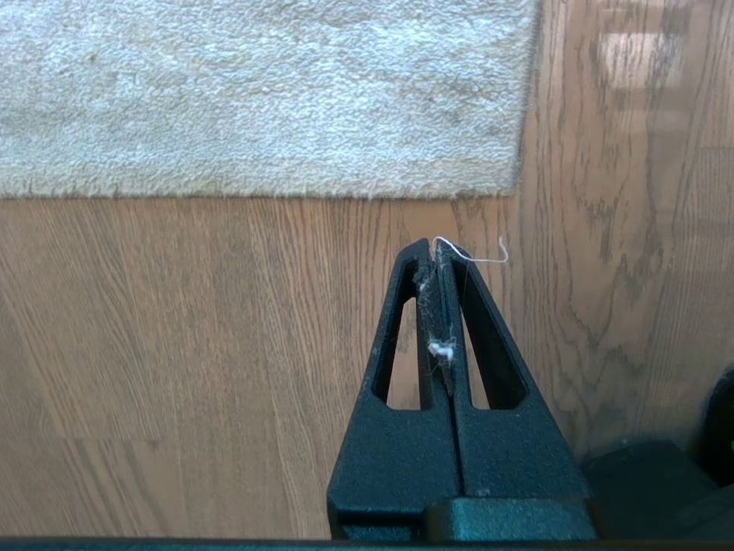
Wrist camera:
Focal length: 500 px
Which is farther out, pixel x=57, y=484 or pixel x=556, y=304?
pixel x=57, y=484
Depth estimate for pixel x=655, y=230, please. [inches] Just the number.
16.8
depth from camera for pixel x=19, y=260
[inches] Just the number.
19.5
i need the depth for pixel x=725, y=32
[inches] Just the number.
14.3
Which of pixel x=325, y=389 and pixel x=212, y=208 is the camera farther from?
pixel x=325, y=389
